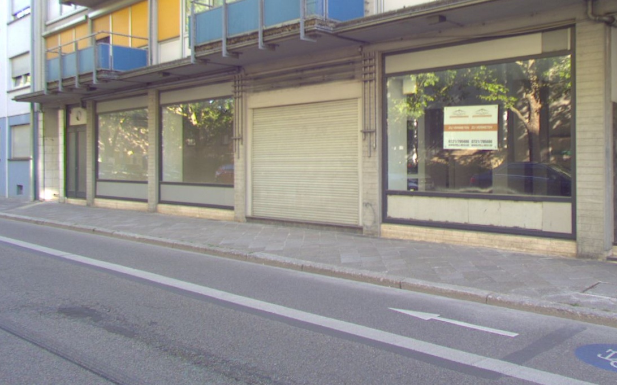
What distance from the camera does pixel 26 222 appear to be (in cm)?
1661

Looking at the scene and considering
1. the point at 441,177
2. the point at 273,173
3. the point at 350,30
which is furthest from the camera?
the point at 441,177

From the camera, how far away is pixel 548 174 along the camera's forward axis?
51.5 feet

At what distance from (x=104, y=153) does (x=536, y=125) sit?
13.8 m

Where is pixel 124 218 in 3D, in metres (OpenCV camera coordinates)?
(-4.90, 0.65, 15.65)

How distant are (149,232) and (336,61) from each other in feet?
18.0

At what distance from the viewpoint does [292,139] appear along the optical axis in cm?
1213

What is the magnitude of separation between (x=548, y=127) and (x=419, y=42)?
25.9 feet

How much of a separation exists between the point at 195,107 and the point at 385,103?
7316mm

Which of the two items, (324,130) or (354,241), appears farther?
(324,130)

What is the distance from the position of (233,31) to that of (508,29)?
5256mm

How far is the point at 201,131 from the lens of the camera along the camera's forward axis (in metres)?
21.7

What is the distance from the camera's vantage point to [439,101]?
17.6 meters

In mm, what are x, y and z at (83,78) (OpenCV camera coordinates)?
(-6153, -3073, 15932)

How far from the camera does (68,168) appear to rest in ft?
67.3

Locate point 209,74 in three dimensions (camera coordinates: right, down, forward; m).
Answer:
(-2.42, -2.84, 14.02)

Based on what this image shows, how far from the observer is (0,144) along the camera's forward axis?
2543cm

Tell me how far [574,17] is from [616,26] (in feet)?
1.94

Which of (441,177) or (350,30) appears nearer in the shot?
(350,30)

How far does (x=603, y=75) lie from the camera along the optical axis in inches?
290

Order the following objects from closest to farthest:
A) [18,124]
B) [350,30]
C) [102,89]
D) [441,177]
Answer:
[350,30], [102,89], [441,177], [18,124]

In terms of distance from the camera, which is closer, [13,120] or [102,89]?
[102,89]

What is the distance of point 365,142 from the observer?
34.5 ft
